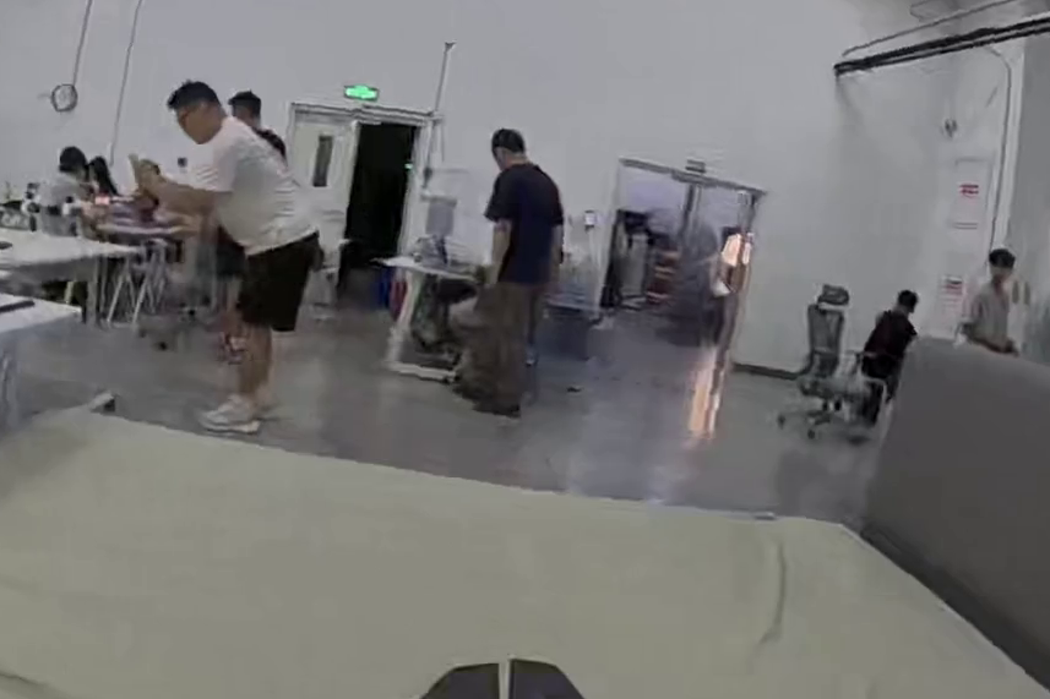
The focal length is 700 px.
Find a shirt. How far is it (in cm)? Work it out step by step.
Location: (525, 200)
Edges: (509, 280), (536, 166)
Apparent size = sqrt((536 - 509)^2 + (280 - 166)^2) = 117 px
Actual size ≈ 73.2 cm
Depth = focal length * actual size / apparent size = 700 * 73.2 / 117 = 437.9 cm
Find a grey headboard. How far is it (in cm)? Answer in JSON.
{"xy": [1031, 493], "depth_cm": 102.9}
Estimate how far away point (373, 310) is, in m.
7.34
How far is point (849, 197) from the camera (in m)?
7.38
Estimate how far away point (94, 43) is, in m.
6.45
